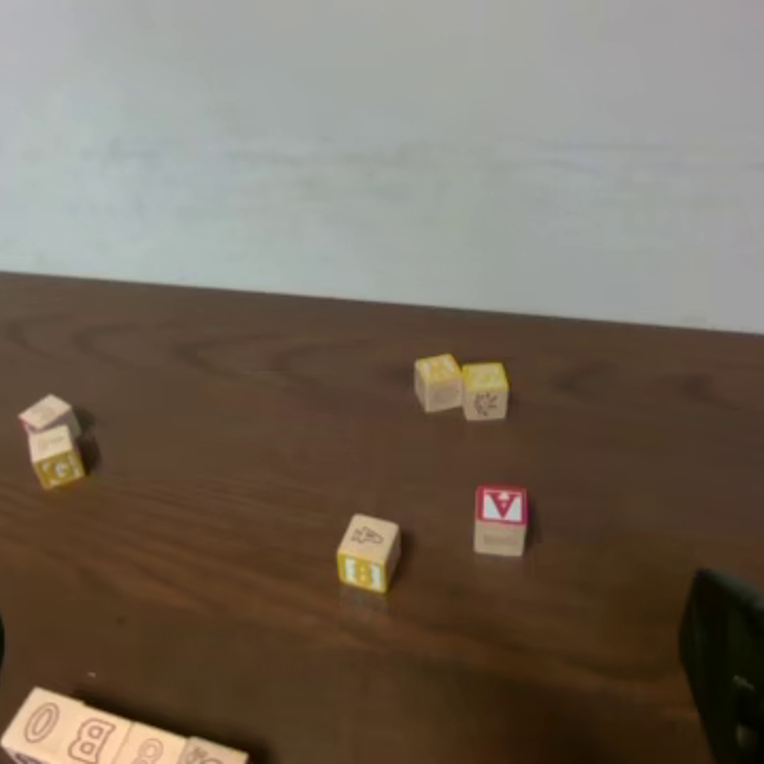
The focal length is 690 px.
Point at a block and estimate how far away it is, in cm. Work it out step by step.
Location: (368, 550)
Edges: (361, 585), (376, 519)
Size in the image = √((376 − 361)² + (585 − 519)²) = 68 px
Physical size ≈ 4.0 cm
Distance from the camera = focal length × physical size / size in the image = 690 × 4.0 / 68 = 40.6 cm
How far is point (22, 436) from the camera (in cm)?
55.6
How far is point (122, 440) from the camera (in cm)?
54.0
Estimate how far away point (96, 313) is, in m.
0.690
